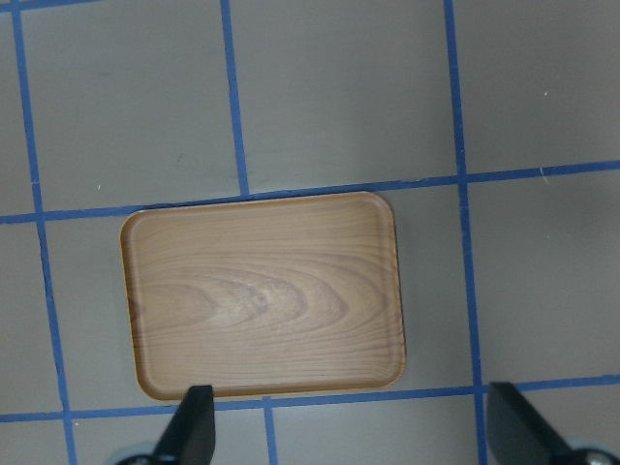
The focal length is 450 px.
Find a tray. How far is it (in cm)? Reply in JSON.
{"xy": [267, 295], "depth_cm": 51.6}
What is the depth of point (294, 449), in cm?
52.9
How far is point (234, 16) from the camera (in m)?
0.498
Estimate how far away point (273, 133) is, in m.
0.505
